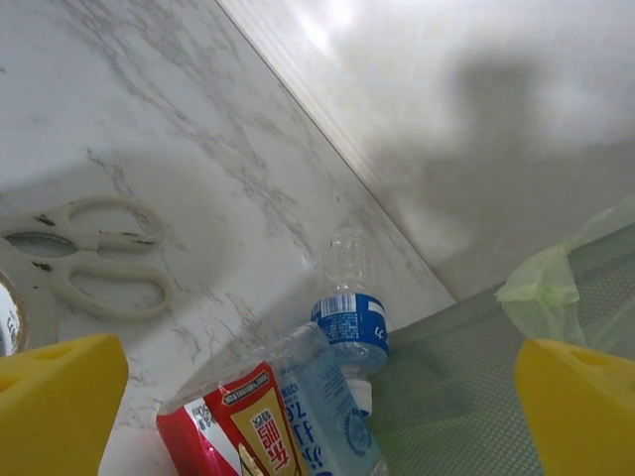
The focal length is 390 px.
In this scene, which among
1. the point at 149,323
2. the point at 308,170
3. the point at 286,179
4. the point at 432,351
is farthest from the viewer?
the point at 308,170

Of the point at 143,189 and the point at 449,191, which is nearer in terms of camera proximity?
the point at 143,189

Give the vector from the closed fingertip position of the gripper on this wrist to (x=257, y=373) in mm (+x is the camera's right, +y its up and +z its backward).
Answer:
(-33, -44, -115)

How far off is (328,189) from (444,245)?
0.232 meters

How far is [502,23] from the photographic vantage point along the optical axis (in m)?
0.433

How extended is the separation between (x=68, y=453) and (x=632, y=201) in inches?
12.01

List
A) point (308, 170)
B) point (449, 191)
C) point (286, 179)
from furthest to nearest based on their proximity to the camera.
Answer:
point (449, 191), point (308, 170), point (286, 179)

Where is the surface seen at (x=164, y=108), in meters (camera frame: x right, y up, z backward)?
(-0.132, 0.111, -0.336)

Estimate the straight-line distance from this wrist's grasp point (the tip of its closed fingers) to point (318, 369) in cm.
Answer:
16.4

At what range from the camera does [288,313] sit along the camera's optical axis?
33.5cm

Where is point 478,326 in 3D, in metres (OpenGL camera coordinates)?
(0.122, -0.068, -0.290)

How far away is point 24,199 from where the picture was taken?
216 millimetres

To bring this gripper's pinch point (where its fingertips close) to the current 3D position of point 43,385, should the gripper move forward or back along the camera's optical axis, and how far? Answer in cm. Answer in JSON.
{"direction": "back", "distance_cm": 2.5}

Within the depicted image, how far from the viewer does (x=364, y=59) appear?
495 millimetres

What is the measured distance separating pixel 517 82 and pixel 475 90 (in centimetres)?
4.7

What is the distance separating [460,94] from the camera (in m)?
0.486

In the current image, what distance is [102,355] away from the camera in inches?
3.42

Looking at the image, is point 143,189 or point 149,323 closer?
point 149,323

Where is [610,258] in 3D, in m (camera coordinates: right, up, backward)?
(0.188, -0.014, -0.245)

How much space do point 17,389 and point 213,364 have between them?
0.658ft

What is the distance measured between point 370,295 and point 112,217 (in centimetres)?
20.5

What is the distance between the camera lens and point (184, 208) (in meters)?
0.301

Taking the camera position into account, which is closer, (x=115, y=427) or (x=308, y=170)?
(x=115, y=427)

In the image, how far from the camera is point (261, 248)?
1.141ft

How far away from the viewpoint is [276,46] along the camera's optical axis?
0.516 m

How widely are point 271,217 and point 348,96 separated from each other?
0.243 meters

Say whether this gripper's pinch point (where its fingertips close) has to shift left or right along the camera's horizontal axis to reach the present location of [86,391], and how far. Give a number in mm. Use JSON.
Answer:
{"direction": "left", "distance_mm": 50}
